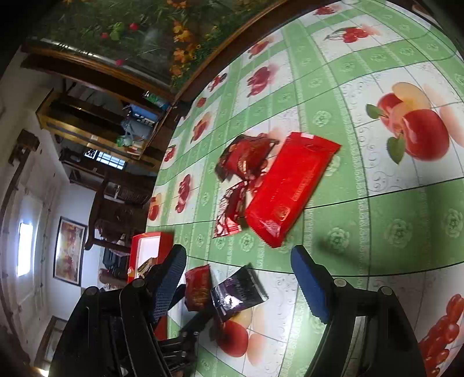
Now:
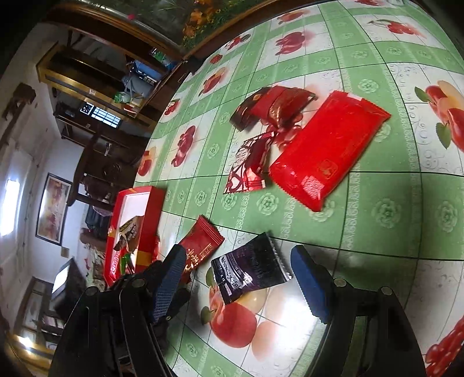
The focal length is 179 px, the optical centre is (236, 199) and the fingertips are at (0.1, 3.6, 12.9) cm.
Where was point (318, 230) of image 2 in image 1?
[283, 260]
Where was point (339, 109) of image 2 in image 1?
[292, 153]
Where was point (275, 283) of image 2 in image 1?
[256, 303]
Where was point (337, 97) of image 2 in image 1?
[291, 140]
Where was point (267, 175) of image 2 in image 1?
[244, 219]
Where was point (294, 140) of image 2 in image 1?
[261, 187]
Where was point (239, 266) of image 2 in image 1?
[228, 292]
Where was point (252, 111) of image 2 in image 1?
[227, 164]
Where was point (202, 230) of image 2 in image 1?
[203, 267]
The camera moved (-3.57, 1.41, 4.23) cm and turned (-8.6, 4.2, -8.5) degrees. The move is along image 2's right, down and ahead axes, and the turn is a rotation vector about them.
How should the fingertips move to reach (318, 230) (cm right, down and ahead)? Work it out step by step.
In image 1: (283, 260)
Lens distortion: too large to triangulate
Estimated depth ≈ 11.9 cm
Right of the camera ≈ 5.9 cm
Down from the camera ≈ 2.2 cm
Offset = (right, down, depth) − fingertips = (5.9, 2.2, 11.9) − (0.1, 3.6, 12.9) = (5.8, -1.4, -1.0) cm
Between the fingers? no
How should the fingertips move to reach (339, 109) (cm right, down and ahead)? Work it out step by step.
In image 1: (292, 153)
Lens distortion: too large to triangulate
Estimated depth ≈ 11.7 cm
Right of the camera ≈ 8.5 cm
Down from the camera ≈ -7.5 cm
Offset = (right, down, depth) − fingertips = (8.5, -7.5, 11.7) − (0.1, 3.6, 12.9) = (8.4, -11.1, -1.2) cm
Between the fingers? no
